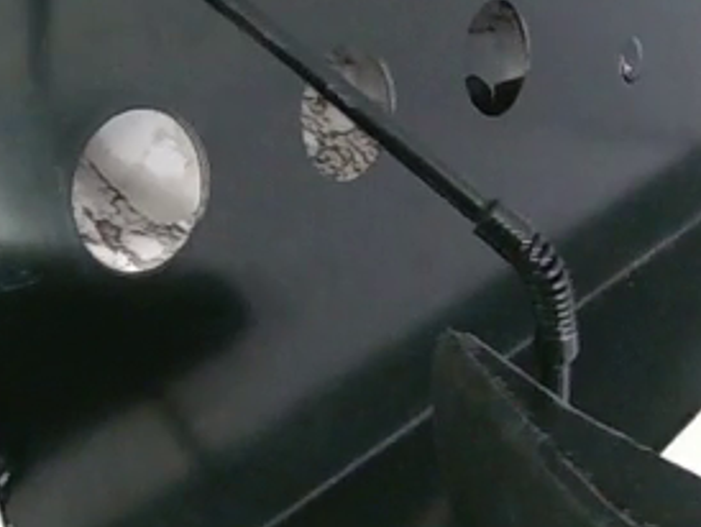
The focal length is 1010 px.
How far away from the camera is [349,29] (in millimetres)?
158

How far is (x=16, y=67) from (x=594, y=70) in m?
0.138

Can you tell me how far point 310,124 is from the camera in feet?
0.507

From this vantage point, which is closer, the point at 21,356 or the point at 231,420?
the point at 21,356

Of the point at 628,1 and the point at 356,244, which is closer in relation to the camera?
the point at 356,244

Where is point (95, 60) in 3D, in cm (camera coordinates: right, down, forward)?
(-3.2, -2.6, 12.4)

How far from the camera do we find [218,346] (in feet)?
0.481

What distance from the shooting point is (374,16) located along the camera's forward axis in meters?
0.162

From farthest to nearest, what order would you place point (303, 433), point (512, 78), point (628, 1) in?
point (628, 1), point (512, 78), point (303, 433)

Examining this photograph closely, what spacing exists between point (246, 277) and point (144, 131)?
8.2 cm

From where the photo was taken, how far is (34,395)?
0.124 meters

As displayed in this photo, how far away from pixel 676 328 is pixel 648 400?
29 mm

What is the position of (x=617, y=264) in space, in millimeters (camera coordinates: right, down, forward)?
(60, 0, 235)

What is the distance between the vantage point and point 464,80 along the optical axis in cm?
18.3

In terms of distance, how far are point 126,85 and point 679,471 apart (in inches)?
3.13

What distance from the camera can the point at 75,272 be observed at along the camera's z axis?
12.6 cm

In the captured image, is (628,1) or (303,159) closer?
(303,159)

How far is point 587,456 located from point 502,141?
105mm

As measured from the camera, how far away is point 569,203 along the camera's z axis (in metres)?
0.216

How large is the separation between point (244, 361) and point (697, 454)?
31.3 cm

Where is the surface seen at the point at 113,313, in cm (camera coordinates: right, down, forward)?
(-3.2, 0.7, 13.2)

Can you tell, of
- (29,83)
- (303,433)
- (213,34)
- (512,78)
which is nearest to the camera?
(29,83)

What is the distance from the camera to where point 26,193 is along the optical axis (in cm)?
11.9
